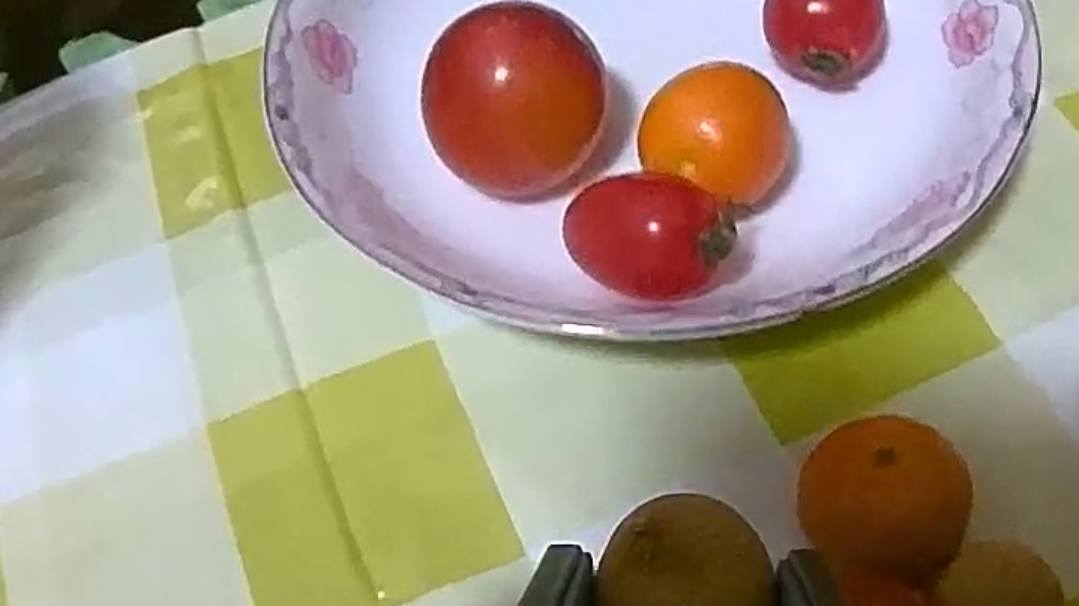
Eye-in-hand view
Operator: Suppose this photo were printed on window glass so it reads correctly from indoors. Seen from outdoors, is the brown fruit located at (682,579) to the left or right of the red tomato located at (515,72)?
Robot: left
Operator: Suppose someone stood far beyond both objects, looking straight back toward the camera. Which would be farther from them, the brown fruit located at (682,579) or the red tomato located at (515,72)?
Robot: the brown fruit
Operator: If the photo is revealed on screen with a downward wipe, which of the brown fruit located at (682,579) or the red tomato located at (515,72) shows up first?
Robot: the red tomato
